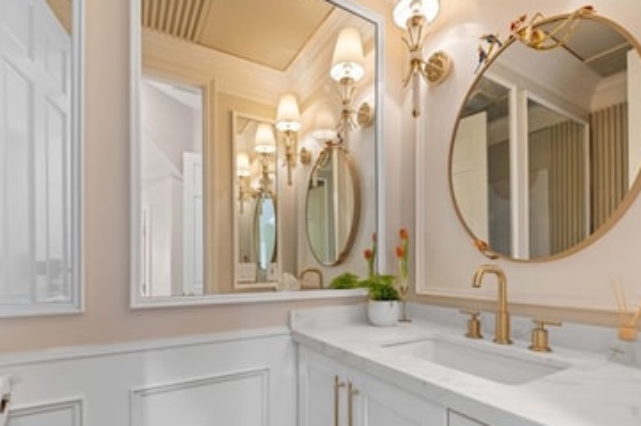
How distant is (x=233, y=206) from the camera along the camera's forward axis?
1.37 m

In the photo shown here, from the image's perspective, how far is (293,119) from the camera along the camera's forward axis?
1568 millimetres

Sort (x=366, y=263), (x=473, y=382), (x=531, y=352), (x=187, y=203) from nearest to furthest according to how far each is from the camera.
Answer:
(x=473, y=382)
(x=531, y=352)
(x=187, y=203)
(x=366, y=263)

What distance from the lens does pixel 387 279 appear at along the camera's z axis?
1.55 metres

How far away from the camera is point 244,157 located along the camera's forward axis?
1.42m

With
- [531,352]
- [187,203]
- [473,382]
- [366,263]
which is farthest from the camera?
[366,263]

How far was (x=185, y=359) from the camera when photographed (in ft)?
3.91

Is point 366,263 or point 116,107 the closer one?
point 116,107

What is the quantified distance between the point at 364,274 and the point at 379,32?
3.59 ft

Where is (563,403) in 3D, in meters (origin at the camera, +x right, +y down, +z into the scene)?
(0.43, 0.34, 0.61)

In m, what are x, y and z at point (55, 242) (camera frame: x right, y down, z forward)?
(-0.75, 0.10, 1.08)

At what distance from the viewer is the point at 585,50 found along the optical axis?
1.16 m

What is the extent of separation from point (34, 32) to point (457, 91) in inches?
55.0

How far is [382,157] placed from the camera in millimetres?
1764

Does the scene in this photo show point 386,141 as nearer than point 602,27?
No

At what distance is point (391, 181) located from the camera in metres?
1.80

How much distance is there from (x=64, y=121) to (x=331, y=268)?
3.44 feet

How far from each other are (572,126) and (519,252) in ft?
1.33

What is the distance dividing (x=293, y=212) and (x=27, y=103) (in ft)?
2.85

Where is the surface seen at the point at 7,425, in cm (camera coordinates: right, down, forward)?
(-82, 57, 93)

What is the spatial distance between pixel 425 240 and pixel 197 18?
120cm

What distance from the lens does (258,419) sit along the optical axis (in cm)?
128
